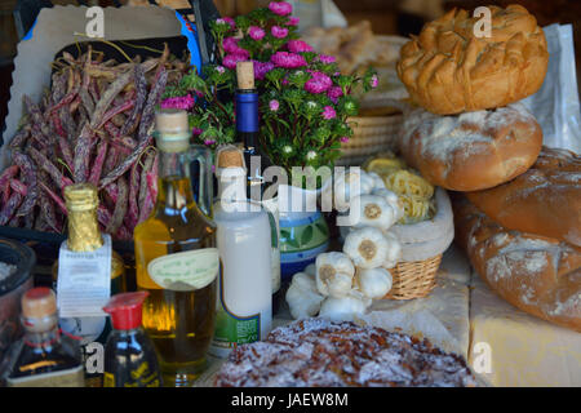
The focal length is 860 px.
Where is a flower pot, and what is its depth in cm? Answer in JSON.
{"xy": [300, 230], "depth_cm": 116.1}
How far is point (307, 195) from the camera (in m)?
1.16
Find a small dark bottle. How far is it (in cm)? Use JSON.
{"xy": [129, 346], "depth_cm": 87.5}
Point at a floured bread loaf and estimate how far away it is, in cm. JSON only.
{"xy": [340, 360], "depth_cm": 91.8}
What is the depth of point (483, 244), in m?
1.24
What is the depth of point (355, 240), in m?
1.10
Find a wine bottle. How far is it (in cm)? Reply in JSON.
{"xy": [257, 161], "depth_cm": 111.6}
